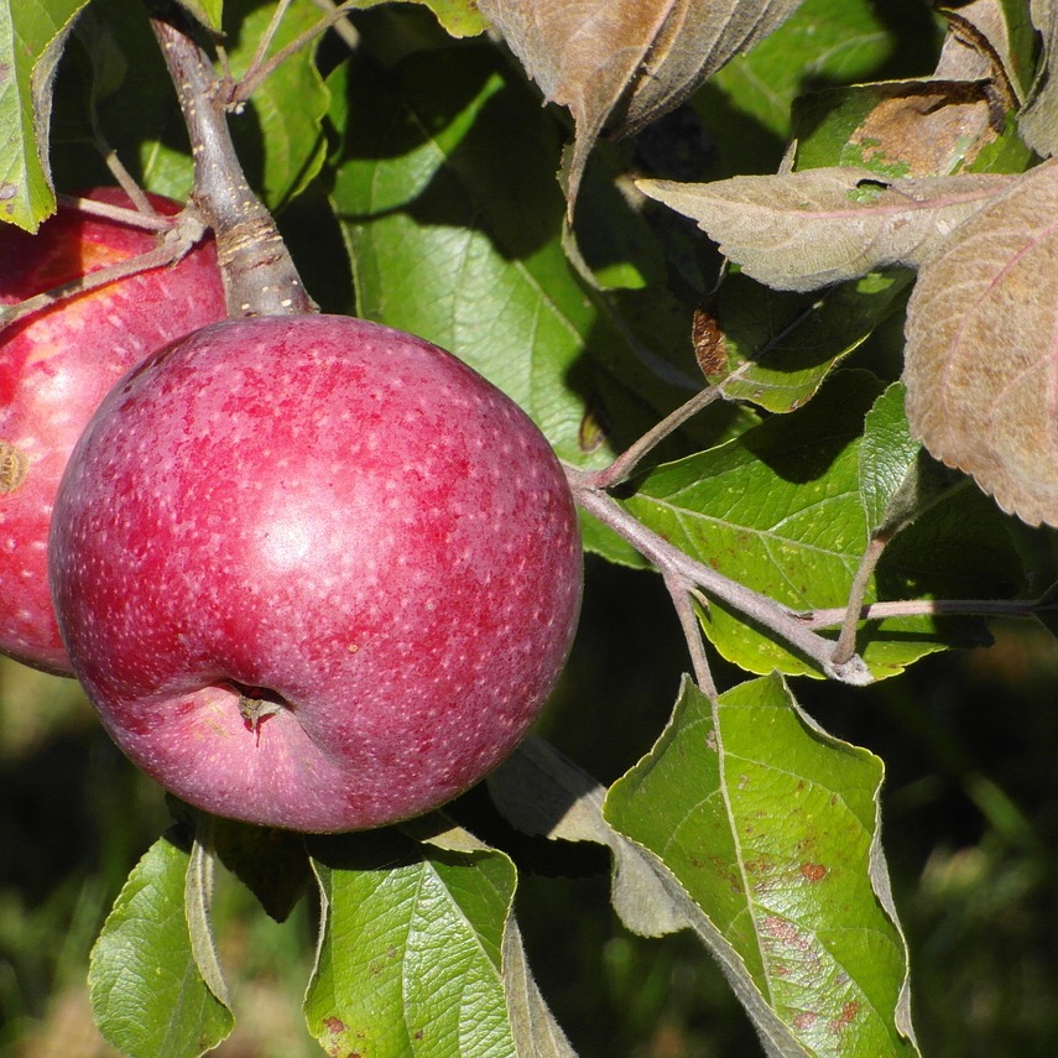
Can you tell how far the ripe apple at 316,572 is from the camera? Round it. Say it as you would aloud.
Thirty-one centimetres
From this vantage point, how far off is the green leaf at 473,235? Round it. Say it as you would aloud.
Forty centimetres
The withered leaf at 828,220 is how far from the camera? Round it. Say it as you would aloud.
Thirty-one centimetres
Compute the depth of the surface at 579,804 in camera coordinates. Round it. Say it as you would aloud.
Thirty-six centimetres
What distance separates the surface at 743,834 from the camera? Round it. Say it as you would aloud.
Thirty-three centimetres
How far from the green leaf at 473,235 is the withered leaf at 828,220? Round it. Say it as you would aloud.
Ten centimetres
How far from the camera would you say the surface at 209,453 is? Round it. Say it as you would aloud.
Thirty-two centimetres
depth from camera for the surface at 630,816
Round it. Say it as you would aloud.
Thirty-three centimetres
